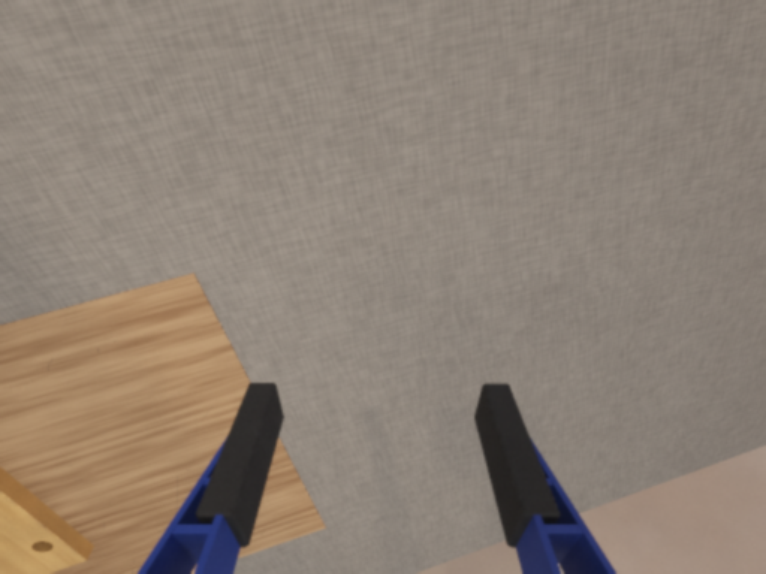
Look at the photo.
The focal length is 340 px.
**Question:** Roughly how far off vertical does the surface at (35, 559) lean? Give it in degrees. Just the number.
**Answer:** 89

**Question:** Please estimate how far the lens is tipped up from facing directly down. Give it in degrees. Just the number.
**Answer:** 27

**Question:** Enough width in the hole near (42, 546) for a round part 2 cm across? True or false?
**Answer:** false

